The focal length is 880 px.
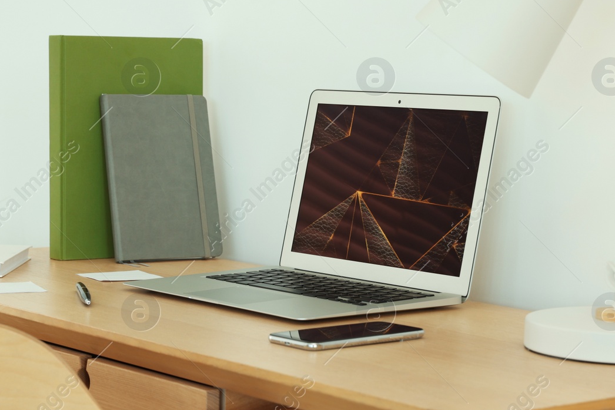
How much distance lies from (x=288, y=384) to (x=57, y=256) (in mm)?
894

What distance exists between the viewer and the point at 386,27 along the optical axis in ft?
4.92

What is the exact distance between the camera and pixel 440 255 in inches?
50.2

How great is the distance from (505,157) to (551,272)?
186 mm

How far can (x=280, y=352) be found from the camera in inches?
35.7

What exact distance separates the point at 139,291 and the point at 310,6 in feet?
2.18

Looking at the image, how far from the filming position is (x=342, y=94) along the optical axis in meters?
1.46

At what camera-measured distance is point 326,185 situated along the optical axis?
1445 millimetres

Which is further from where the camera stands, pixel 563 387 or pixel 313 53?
pixel 313 53

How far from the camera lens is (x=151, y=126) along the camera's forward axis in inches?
64.8

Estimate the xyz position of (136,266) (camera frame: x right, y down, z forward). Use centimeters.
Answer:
(-31, 11, 156)

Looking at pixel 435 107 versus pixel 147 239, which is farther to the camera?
pixel 147 239

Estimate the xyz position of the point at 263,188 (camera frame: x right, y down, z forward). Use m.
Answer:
(-0.09, -0.03, 1.72)

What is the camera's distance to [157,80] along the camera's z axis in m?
1.70

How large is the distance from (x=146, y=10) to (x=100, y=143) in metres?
0.42

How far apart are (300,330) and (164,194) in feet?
2.40

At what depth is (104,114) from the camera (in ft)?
5.29

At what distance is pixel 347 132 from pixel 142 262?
0.47 metres

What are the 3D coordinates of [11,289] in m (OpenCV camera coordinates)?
(-0.43, 0.12, 1.25)

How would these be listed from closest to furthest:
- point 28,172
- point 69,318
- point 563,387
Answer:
point 563,387 → point 69,318 → point 28,172

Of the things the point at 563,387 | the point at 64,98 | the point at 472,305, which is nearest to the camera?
the point at 563,387

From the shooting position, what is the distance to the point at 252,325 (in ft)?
3.42
